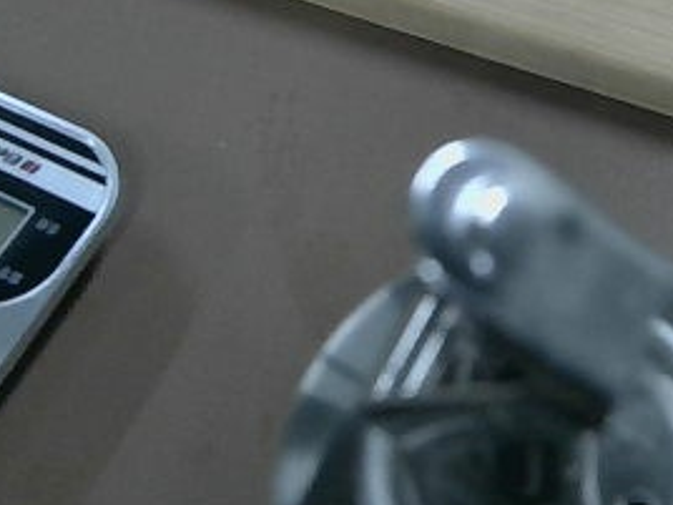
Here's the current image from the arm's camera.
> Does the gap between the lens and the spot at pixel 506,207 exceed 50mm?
yes
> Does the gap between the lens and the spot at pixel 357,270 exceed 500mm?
no
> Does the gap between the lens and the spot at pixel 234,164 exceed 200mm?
yes
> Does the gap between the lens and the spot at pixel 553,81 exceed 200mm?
yes
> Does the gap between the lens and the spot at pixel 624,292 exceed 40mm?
yes
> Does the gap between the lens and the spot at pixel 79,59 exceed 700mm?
no
